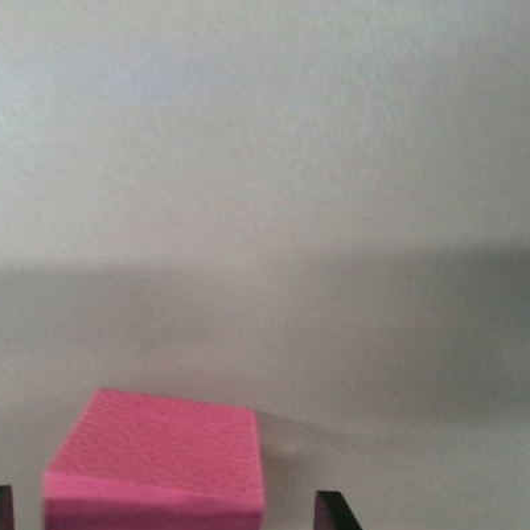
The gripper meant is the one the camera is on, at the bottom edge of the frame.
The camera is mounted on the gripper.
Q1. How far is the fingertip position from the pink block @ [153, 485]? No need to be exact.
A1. roughly 4 cm

